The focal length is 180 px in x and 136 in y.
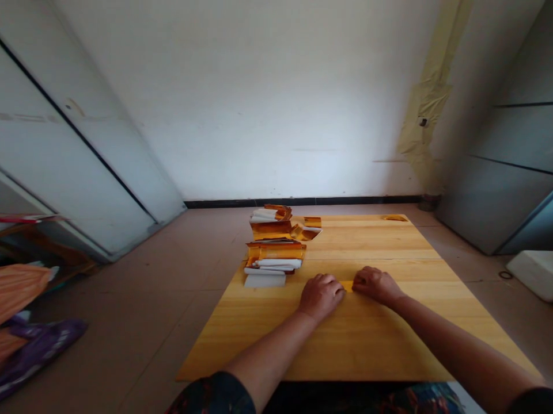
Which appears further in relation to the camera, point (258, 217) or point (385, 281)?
point (258, 217)

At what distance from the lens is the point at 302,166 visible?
167.0 cm

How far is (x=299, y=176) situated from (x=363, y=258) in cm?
137.7

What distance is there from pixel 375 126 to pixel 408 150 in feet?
1.27

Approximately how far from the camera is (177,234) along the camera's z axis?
5.892 ft

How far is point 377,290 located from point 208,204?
2031mm

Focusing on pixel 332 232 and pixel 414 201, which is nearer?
pixel 332 232

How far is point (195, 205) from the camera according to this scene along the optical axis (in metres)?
2.20

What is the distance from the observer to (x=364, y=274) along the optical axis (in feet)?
1.31

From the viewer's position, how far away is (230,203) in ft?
7.07

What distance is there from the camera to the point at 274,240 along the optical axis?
574 millimetres

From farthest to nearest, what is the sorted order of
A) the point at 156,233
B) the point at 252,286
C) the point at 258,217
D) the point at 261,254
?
the point at 156,233 > the point at 258,217 > the point at 261,254 > the point at 252,286

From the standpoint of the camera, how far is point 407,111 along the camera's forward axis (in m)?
1.12

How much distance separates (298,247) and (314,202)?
1423mm

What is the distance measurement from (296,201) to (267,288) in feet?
4.77

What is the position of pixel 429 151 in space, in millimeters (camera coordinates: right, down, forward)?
(1234, -605, 1217)

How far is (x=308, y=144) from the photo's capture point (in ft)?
4.94

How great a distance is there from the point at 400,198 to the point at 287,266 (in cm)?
170.6

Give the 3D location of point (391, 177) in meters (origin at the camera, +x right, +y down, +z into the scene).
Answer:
(1.070, -0.375, 1.498)

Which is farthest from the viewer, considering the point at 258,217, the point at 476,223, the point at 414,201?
the point at 414,201

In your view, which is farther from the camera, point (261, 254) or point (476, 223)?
point (476, 223)

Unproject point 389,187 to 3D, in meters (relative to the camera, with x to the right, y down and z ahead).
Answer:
(1.109, -0.263, 1.601)

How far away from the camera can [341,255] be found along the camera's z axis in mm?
525
